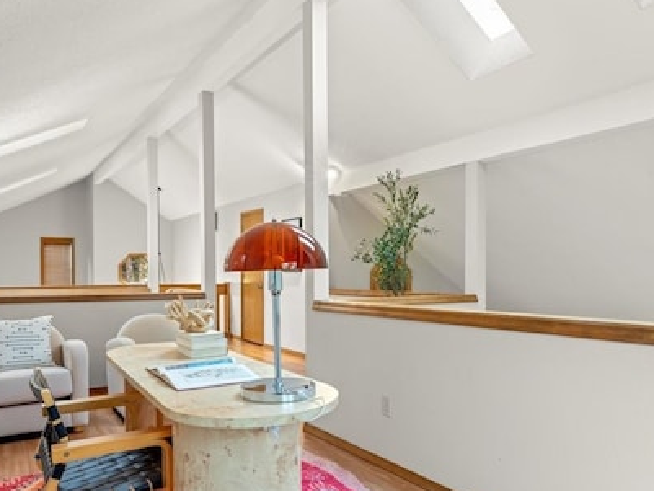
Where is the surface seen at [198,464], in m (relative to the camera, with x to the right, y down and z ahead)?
(-0.33, 0.56, 1.35)

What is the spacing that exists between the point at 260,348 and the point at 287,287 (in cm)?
105

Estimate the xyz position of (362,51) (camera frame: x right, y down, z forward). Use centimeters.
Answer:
(27, -147, 429)

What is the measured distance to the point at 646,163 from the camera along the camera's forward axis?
3.57 m

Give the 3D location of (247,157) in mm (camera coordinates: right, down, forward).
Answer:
(-990, -1069, 6777)

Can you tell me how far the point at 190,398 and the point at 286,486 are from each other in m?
0.34

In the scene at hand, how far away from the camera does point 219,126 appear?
648 cm

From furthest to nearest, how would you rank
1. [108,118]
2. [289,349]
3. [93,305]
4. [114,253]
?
1. [114,253]
2. [289,349]
3. [108,118]
4. [93,305]

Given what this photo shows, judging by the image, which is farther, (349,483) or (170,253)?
(170,253)

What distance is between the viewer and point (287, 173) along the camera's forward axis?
21.0 ft

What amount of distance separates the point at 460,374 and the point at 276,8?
264 centimetres

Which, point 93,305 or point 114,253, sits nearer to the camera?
point 93,305

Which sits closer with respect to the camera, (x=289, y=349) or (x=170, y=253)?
(x=289, y=349)

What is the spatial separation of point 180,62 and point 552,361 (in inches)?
150

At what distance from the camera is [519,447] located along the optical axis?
214 centimetres

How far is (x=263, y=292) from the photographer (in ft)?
24.0

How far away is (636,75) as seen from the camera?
3.20 meters

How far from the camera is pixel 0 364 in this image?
346cm

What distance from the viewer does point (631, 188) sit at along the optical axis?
3744mm

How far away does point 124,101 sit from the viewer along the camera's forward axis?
505cm

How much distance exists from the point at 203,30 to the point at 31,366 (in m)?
2.59

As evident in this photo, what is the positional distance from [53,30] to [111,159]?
5.94 meters

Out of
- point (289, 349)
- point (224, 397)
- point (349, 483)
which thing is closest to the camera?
point (224, 397)
